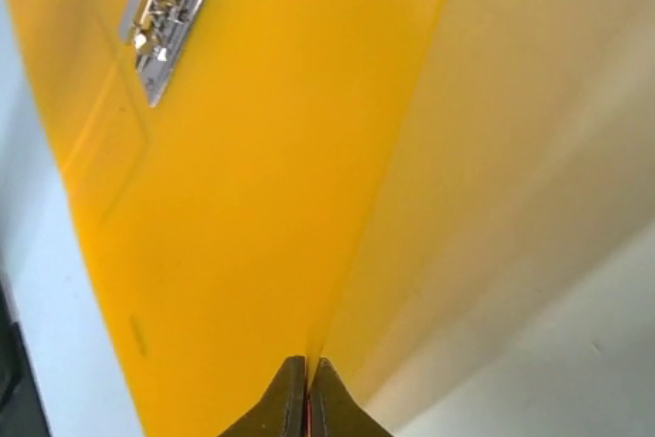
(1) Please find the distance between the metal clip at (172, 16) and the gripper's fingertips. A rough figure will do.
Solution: roughly 21 centimeters
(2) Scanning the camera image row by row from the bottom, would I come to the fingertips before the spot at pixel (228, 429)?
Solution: no
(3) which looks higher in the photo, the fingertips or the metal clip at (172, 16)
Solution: the metal clip at (172, 16)
